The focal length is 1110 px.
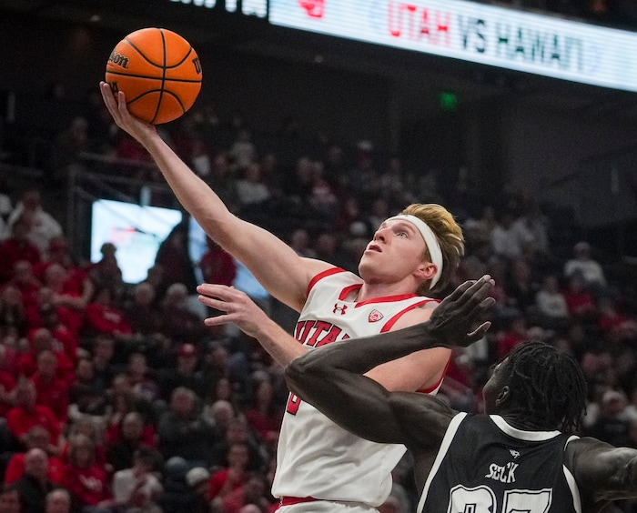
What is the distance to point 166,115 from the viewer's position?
166 inches

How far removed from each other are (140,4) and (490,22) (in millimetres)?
4909

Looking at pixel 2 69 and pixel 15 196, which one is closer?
pixel 15 196

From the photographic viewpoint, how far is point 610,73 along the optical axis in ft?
52.6

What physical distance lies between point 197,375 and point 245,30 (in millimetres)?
4968

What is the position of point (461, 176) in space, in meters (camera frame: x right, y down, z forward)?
(2.34, -1.31, 18.12)

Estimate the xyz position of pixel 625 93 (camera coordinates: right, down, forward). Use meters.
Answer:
(4.48, -2.38, 16.19)

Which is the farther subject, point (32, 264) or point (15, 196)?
point (15, 196)

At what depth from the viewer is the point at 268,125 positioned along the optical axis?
18.4m

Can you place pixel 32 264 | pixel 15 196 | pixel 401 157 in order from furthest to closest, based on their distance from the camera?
pixel 401 157, pixel 15 196, pixel 32 264

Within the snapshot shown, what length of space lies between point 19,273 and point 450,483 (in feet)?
25.0

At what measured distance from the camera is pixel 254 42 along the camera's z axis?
1759 centimetres

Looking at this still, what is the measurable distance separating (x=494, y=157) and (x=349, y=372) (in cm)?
1782

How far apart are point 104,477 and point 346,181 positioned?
7742mm

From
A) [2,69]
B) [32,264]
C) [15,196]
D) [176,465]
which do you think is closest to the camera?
[176,465]

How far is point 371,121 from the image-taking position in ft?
63.9

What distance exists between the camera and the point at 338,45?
1401cm

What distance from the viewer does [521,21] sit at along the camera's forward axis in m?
15.2

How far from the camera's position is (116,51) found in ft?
13.9

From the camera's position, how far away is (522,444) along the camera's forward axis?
9.64 feet

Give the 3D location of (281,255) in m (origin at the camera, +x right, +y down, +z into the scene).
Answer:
(-0.14, -0.01, 4.17)

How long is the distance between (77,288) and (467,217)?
280 inches

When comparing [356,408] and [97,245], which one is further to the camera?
[97,245]
